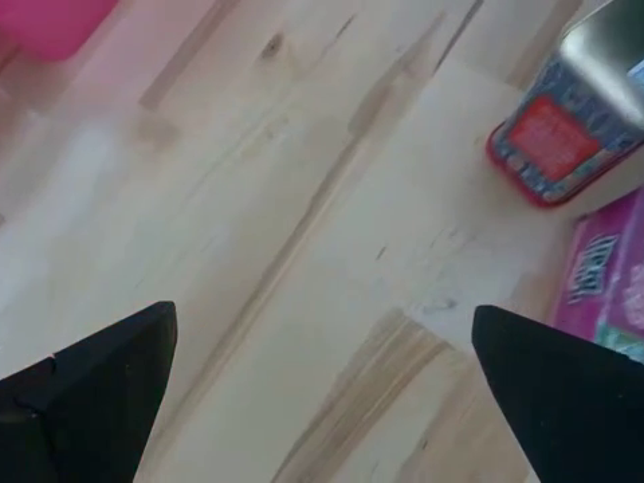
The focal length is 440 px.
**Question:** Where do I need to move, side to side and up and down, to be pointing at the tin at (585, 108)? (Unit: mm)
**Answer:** right 89 mm, then up 50 mm

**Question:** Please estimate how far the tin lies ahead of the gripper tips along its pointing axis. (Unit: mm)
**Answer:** 53 mm

